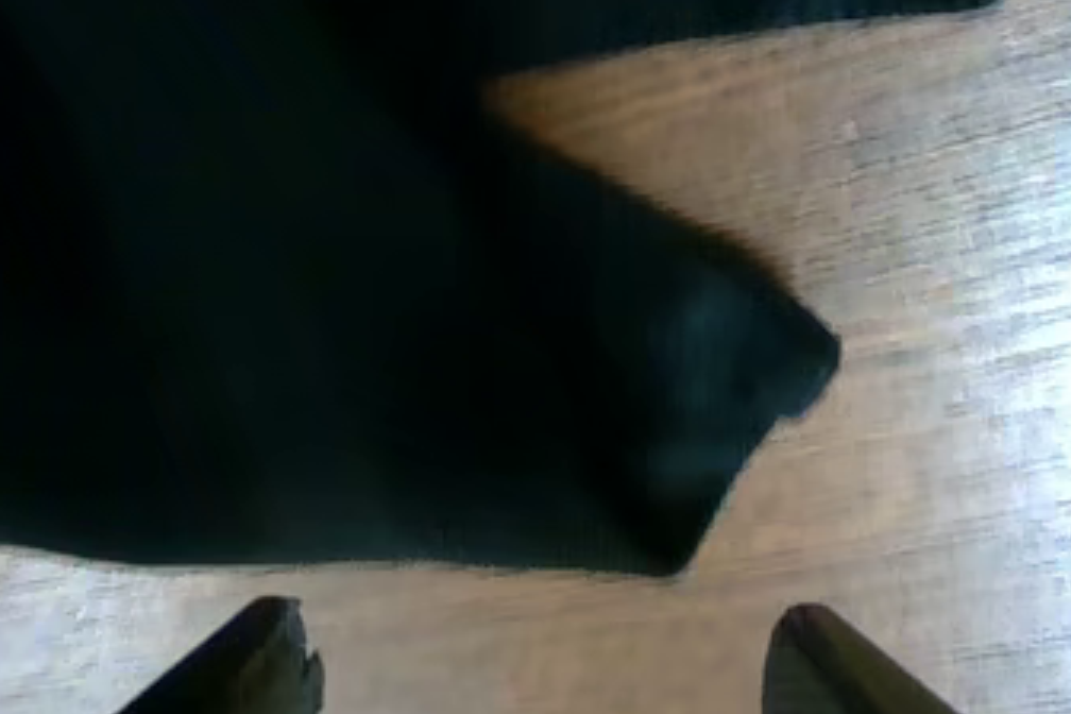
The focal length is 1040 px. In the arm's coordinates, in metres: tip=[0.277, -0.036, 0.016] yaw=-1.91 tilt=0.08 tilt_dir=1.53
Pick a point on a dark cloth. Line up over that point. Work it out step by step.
Dark cloth: at (58, 247)
Going straight down, the gripper lands at: (548, 531)
Error right in the picture: about -0.049 m
Error up in the picture: about 0.030 m
Picture right, in the arm's axes = (cos(yaw), sin(yaw)) = (cos(-1.91), sin(-1.91)) = (-0.333, -0.943)
Picture up, in the arm's axes = (-sin(yaw), cos(yaw)) = (0.943, -0.333)
Move = error right * picture right + error up * picture up = -0.049 * (-0.333, -0.943) + 0.030 * (0.943, -0.333) = (0.045, 0.036) m
Goal = tip + move = (0.277, -0.036) + (0.045, 0.036) = (0.322, 0.000) m
Distance to move = sqrt(0.045^2 + 0.036^2) = 0.058 m
Lined up already (within 0.02 m)? 0.058 >= 0.02, so no
